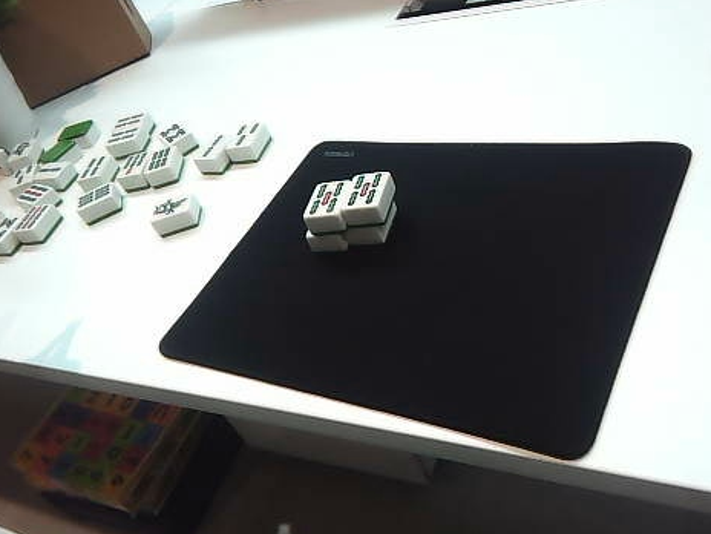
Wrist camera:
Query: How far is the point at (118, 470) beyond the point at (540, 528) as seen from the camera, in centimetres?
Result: About 17.3 centimetres
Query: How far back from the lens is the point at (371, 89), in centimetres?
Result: About 78.9 centimetres
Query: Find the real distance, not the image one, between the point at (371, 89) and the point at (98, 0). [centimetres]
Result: About 50.5 centimetres
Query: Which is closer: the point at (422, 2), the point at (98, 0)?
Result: The point at (422, 2)
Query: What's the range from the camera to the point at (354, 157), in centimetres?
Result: About 69.6 centimetres
